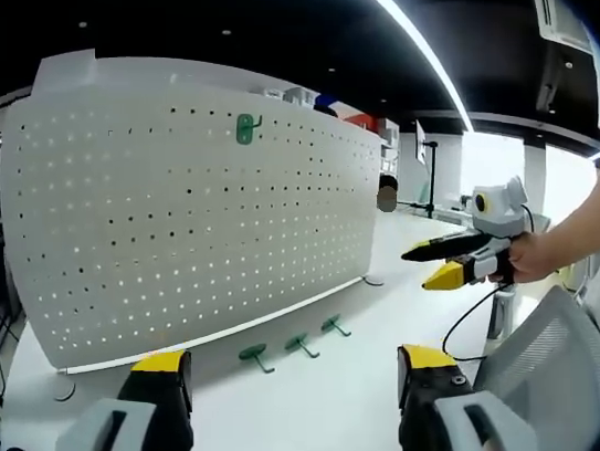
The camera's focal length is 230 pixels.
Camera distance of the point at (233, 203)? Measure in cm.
31.4cm.
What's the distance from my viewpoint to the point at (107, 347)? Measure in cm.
20.5cm.
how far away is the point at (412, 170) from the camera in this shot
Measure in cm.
470.2cm.
